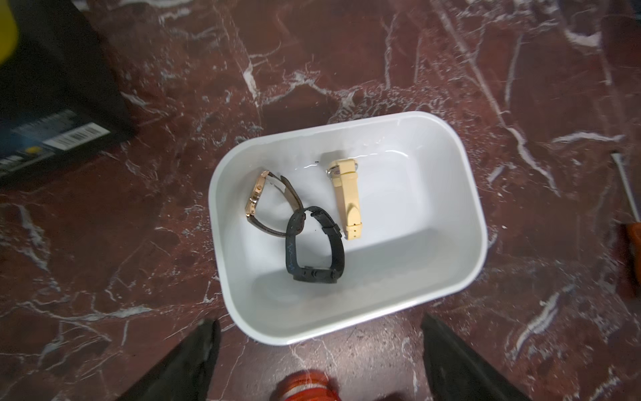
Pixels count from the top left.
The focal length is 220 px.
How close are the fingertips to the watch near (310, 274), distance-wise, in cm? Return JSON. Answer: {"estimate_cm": 11.4}
